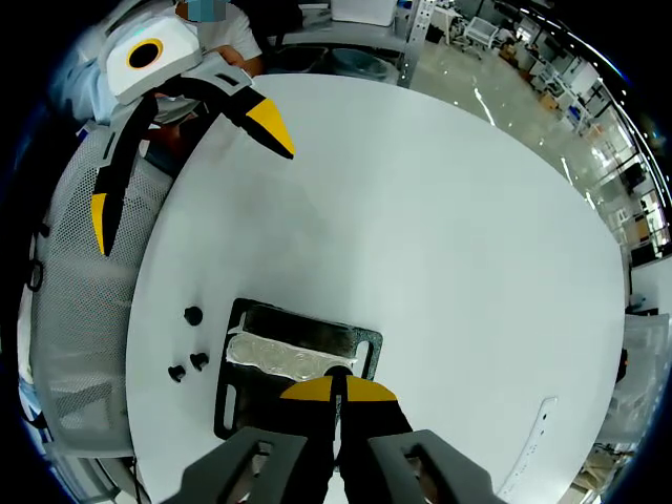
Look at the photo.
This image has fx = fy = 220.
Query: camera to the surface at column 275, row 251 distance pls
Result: Somewhere near 7.9 in.
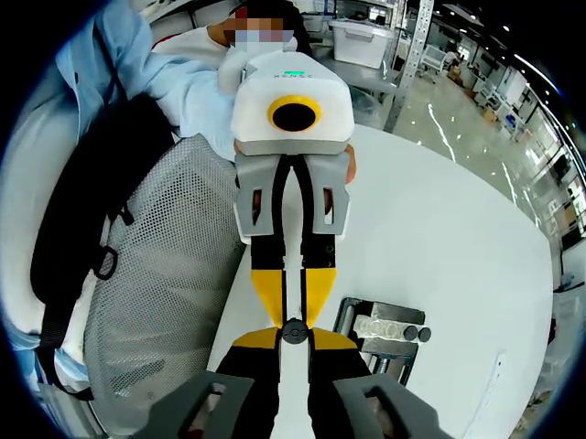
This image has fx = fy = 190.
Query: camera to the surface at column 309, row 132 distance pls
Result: Somewhere near 4.1 in.
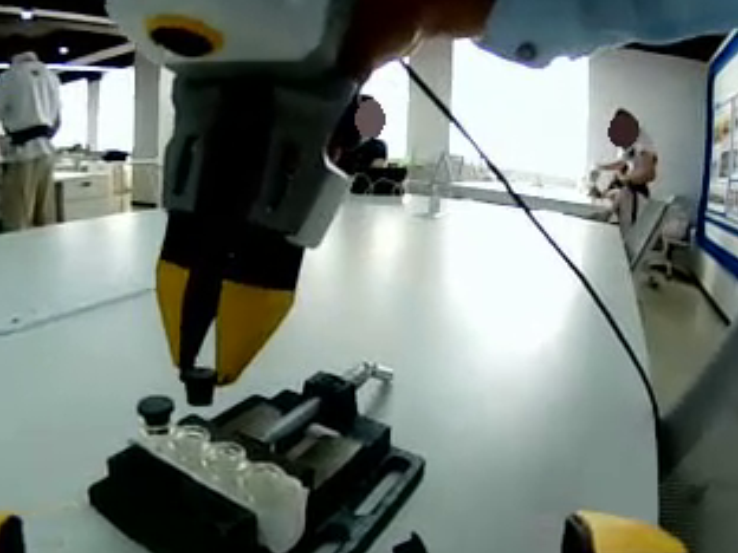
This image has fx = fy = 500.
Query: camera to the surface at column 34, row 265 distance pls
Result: Somewhere near 25.8 in.
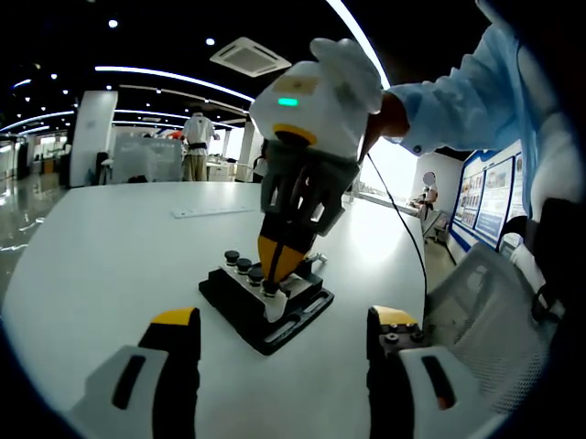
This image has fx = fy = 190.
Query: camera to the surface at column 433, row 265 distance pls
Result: Somewhere near 93.4 in.
